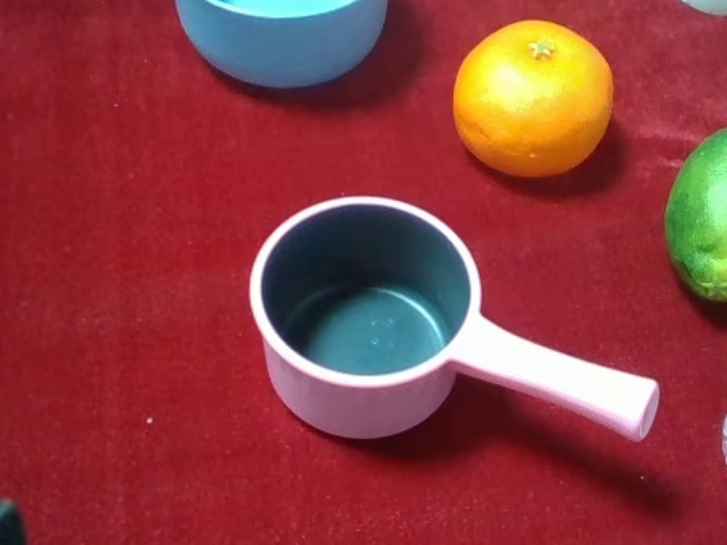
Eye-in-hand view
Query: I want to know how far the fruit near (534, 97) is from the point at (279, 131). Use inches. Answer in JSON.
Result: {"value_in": 5.1}
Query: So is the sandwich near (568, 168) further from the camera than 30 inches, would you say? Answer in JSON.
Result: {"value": null}
